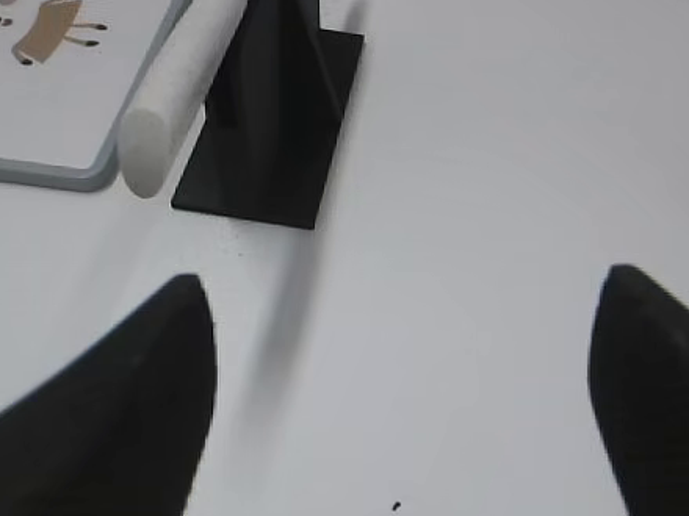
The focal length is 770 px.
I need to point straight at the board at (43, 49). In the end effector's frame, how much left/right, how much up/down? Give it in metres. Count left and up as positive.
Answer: (0.216, -0.053)
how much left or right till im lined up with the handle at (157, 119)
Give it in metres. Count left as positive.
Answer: 0.083
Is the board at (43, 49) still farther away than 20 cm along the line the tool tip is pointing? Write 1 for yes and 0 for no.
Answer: 1
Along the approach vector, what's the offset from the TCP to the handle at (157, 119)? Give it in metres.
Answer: 0.149
